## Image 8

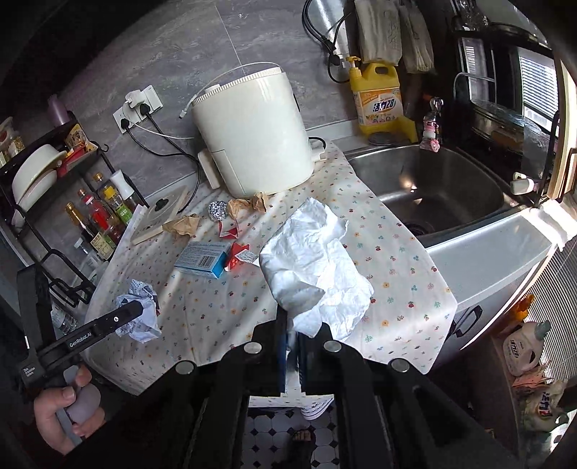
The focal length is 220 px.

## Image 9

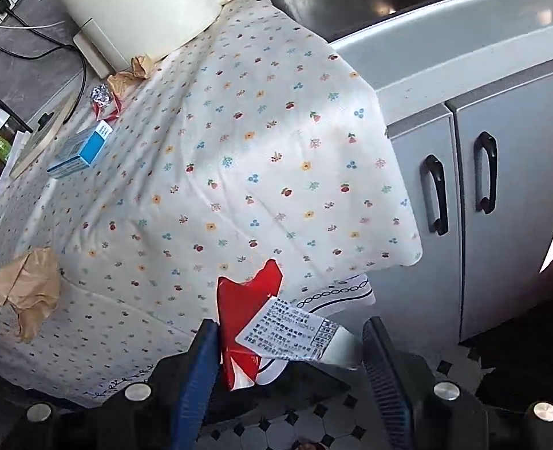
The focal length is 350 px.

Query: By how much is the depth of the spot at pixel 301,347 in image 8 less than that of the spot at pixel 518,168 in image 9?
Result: 23.3 cm
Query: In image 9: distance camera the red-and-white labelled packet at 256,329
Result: 11.6 cm
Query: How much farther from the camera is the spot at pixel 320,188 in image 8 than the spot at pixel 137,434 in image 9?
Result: 35.2 cm
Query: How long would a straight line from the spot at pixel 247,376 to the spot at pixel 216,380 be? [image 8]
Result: 1.2 cm
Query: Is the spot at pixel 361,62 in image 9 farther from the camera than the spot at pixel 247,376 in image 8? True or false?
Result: true
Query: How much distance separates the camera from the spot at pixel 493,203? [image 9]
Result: 33.9 cm
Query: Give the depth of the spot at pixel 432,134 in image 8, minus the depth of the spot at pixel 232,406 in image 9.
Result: -41.0 cm
